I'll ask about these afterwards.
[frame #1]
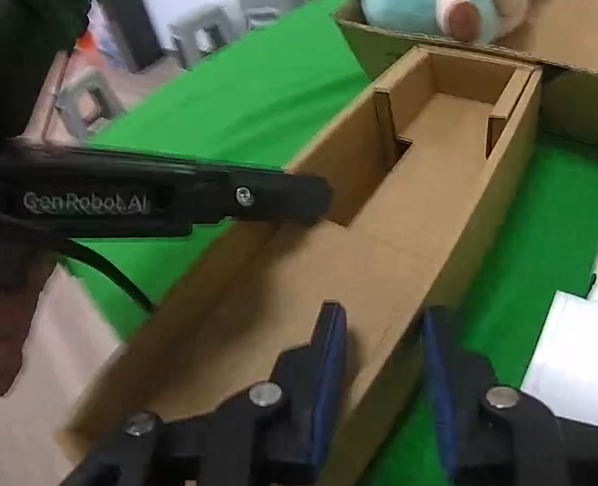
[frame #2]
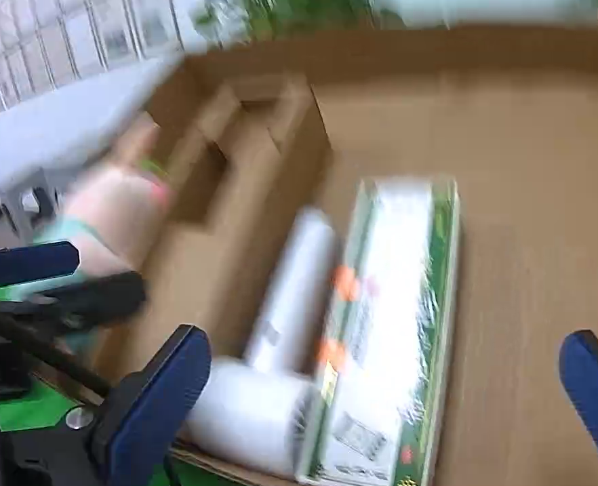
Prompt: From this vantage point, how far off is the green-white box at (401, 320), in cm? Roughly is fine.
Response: It's 20 cm away.

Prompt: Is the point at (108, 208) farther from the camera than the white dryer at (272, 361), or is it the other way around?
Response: The more distant is the point at (108, 208).

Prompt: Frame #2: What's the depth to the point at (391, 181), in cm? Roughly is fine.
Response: The camera is 29 cm from the point at (391, 181).

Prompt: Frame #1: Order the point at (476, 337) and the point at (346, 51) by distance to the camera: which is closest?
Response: The point at (476, 337) is nearer.

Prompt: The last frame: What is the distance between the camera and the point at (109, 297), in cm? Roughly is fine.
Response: Estimated at 14 cm.

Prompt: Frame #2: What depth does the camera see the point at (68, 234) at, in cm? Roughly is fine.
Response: I'd estimate 24 cm.

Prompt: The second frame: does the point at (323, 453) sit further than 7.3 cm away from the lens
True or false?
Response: True

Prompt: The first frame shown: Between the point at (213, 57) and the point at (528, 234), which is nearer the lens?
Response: That's the point at (528, 234).

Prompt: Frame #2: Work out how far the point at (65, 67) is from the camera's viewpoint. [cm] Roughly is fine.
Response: I'd estimate 166 cm.

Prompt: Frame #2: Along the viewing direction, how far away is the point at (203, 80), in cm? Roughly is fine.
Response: Approximately 42 cm.

